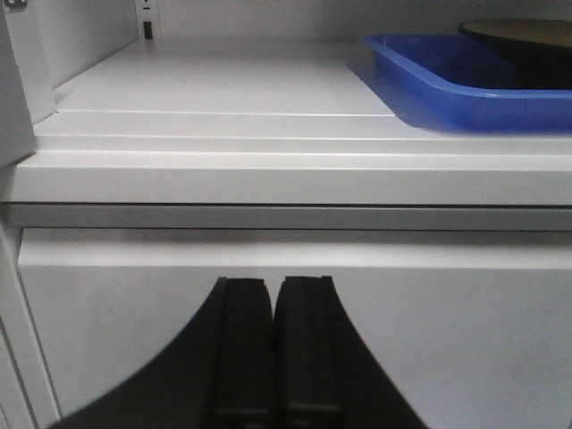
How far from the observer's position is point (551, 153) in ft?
0.875

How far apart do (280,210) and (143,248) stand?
90mm

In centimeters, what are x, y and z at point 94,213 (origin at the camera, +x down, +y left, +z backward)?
(1.1, 10.9, -26.6)

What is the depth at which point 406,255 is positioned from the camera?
0.282 metres

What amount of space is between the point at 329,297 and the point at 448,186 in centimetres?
18.3

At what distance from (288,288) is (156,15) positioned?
62.3 centimetres

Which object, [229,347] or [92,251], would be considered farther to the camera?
[92,251]

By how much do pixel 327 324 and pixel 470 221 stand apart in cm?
21.2

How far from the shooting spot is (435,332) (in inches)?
12.03

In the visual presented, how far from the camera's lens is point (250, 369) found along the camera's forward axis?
7.9 cm

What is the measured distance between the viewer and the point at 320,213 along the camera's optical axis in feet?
0.883

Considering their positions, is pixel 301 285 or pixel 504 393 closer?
pixel 301 285

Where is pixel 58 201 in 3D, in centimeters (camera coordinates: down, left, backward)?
(0.4, 12.7, -26.0)

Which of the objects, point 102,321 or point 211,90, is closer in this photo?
point 102,321

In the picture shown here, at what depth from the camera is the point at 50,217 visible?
0.266m

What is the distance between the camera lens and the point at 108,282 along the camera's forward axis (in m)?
0.283

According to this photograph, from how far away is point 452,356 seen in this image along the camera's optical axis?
316mm

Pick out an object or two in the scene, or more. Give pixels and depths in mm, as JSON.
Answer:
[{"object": "tray", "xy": [430, 76], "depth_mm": 299}]
